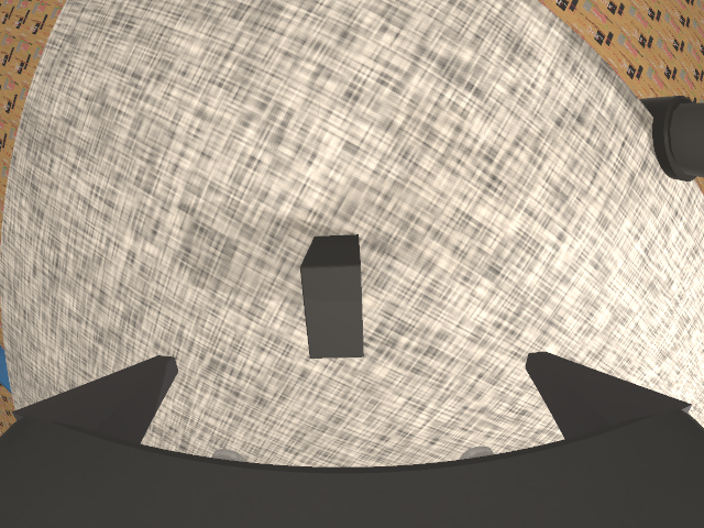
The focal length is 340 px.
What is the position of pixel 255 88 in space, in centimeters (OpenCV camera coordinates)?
(-7.2, -13.2, 22.4)

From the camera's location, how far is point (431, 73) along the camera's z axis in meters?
0.22

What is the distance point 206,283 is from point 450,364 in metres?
0.23

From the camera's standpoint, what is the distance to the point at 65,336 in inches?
11.62

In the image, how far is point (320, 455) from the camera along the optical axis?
33.6cm

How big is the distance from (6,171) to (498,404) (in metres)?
2.29

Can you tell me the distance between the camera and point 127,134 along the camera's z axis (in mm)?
231

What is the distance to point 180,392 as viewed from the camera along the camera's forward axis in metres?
0.31

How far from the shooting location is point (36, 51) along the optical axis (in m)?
0.92

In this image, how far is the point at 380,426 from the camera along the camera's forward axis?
0.32 metres

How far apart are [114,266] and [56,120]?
16.4 cm

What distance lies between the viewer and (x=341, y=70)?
220 mm

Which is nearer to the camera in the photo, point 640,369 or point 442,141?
point 442,141

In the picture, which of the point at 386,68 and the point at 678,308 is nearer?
the point at 386,68

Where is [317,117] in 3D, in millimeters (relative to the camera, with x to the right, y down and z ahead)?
(-25, -108, 231)

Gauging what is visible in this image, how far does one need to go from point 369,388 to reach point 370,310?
0.08 m

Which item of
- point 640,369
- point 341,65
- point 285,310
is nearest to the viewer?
point 341,65
